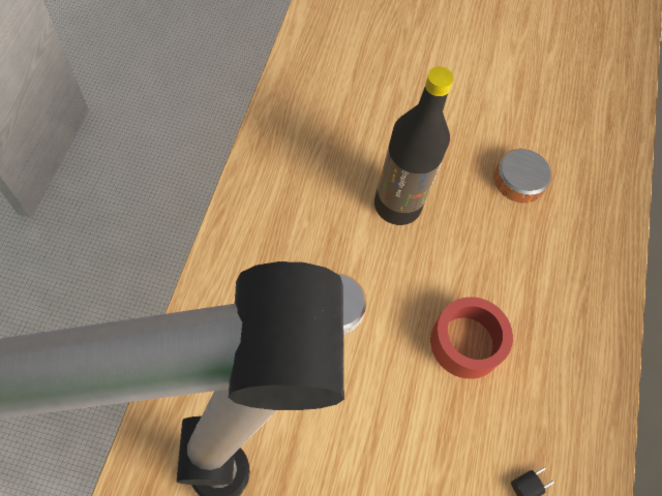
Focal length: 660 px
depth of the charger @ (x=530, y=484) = 84.5 cm
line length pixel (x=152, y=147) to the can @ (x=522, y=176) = 133.1 cm
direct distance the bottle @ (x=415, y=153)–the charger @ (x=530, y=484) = 44.8 cm
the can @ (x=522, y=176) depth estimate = 103.1 cm
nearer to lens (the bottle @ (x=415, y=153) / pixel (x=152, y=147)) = The bottle @ (x=415, y=153)
